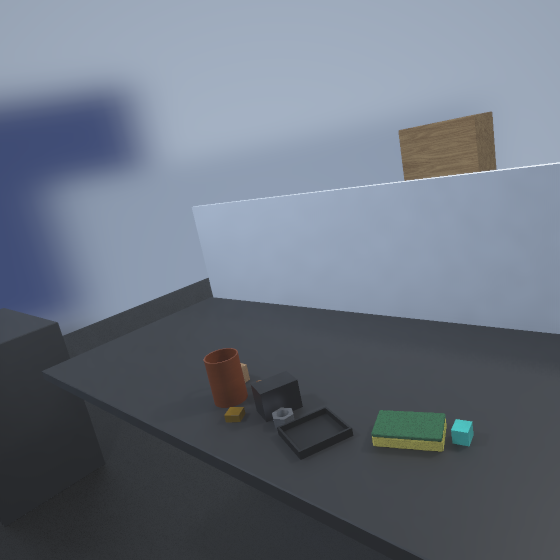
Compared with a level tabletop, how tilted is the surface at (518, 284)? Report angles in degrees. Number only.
90
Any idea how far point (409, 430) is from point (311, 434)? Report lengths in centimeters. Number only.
17.4
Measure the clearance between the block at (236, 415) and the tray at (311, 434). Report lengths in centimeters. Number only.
10.0
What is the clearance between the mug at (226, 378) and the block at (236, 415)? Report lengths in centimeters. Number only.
2.8
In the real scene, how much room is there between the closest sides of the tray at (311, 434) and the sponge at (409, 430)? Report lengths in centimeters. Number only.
3.9
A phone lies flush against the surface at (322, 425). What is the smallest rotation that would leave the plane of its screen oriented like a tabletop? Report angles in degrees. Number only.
0
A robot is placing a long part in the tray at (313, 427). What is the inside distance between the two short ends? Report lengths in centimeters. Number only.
9.6
